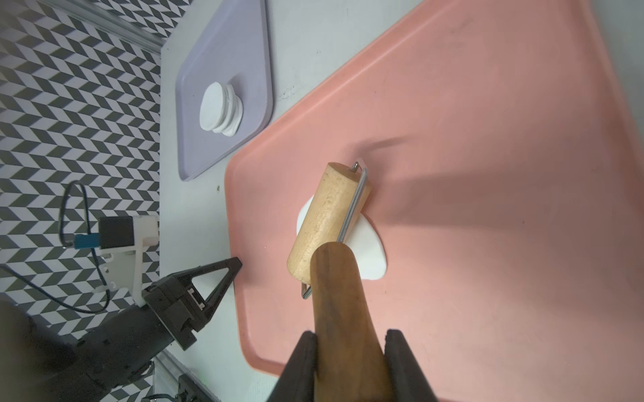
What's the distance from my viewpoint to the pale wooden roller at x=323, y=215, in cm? Estimated at 18.1 centimetres.
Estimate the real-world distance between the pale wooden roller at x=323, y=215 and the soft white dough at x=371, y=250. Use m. Just about 0.051 metres.
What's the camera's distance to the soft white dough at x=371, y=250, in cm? About 19.3 centimetres.
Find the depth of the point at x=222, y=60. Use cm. Somewhere near 36.7 centimetres.
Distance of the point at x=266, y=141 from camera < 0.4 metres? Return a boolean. True
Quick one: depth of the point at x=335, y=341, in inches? Its depth is about 3.1 inches.
